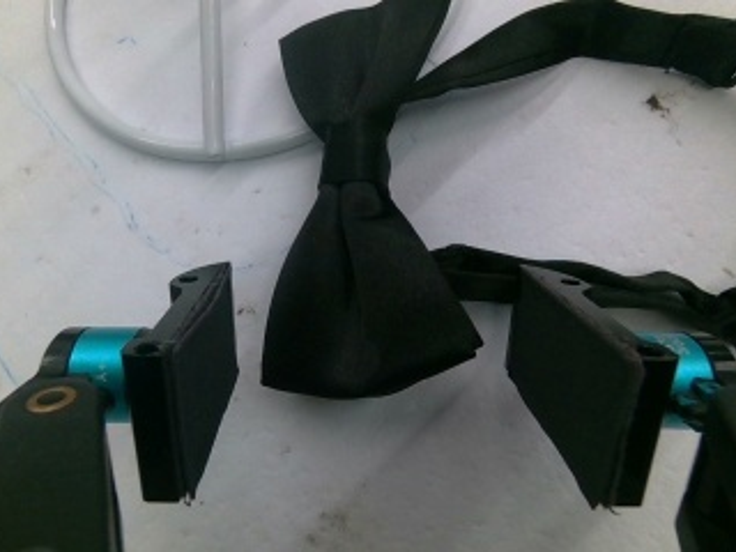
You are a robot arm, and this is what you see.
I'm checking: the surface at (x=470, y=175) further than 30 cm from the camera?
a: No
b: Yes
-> a
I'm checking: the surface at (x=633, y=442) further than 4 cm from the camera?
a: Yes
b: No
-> a
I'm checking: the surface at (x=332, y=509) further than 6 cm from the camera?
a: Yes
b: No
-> a
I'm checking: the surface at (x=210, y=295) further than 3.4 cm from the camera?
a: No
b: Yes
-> b
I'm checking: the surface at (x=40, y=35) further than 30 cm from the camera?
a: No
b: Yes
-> a
